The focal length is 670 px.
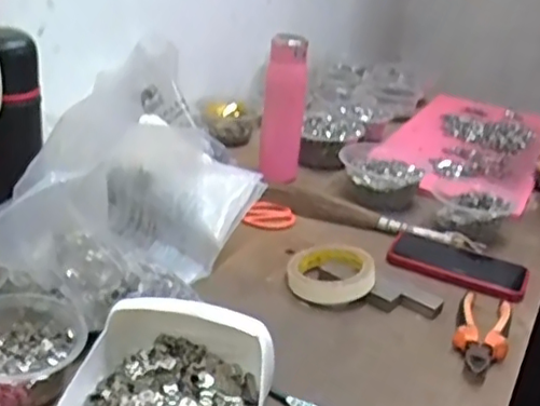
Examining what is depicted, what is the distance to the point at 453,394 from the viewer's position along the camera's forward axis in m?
0.625

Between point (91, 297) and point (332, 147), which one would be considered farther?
point (332, 147)

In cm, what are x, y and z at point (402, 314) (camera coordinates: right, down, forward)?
(14.5, 12.2, 73.2)

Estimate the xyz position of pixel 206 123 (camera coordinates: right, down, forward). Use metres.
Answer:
(-0.108, -0.135, 1.128)

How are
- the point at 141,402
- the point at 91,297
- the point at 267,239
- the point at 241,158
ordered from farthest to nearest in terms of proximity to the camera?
the point at 241,158 → the point at 267,239 → the point at 91,297 → the point at 141,402

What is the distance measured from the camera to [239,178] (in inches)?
31.82

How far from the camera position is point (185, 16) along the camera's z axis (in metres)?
1.140

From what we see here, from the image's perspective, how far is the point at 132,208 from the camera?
0.816 m

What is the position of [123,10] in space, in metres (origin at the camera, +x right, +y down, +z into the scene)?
(-0.213, -0.280, 0.965)

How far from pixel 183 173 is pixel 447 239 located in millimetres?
366

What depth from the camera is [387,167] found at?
1.011 metres

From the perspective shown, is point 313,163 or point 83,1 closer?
point 83,1

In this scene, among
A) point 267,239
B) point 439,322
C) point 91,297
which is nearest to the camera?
point 91,297

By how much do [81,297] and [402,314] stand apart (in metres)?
0.344

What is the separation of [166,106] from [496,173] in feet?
1.947

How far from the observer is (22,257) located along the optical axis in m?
0.558

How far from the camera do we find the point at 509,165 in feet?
3.986

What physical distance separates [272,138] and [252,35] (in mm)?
308

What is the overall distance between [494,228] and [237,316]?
1.597 ft

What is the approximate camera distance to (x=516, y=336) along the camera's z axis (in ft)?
2.394

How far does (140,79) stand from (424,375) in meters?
0.610

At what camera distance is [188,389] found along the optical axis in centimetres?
53.5

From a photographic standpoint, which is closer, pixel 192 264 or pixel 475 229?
pixel 192 264
